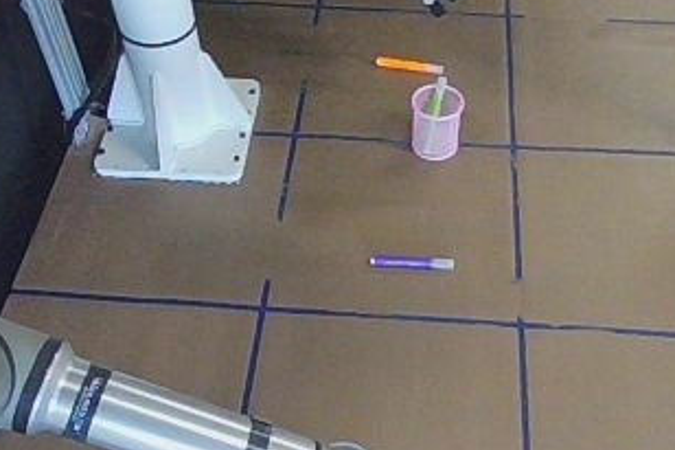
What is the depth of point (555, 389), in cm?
117.8
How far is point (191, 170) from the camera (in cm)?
141.4
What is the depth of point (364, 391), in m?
1.17
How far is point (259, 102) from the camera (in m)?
1.53
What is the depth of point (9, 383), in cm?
69.1
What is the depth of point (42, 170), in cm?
156.0
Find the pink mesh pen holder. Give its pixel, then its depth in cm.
(435, 124), 141.1 cm
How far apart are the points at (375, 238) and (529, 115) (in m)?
0.42
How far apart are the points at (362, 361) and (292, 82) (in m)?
0.66
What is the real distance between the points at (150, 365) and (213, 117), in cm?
49.7
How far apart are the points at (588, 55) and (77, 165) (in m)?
1.01
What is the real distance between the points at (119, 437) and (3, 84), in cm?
89.8
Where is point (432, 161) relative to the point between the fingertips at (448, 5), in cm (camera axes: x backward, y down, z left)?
-13.3, 22.3, 1.4
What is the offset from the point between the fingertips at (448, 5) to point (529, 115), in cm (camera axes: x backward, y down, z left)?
-20.7, 12.1, -17.2
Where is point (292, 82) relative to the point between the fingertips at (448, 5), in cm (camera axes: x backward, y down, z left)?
-26.2, 4.1, 27.7
